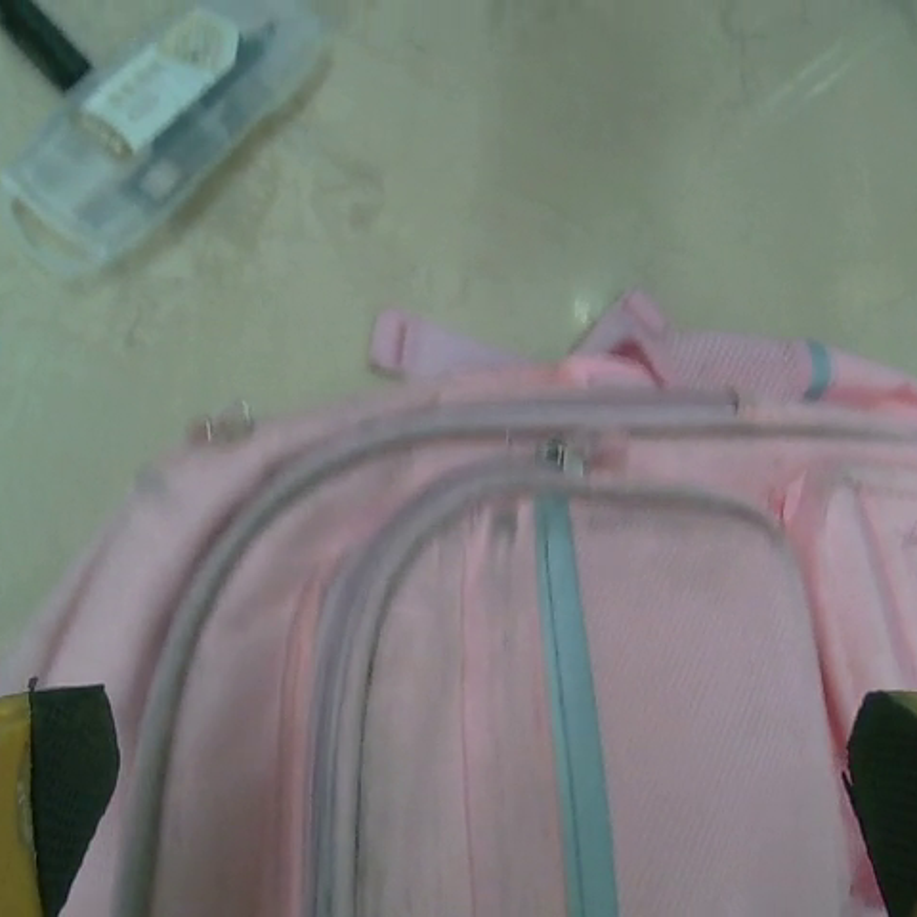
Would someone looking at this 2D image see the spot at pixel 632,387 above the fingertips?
yes
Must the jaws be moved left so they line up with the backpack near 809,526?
no
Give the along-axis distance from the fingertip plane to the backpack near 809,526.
0.142 m
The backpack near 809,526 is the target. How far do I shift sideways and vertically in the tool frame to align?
0.107 m right, 0.055 m down
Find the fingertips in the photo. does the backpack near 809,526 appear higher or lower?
higher
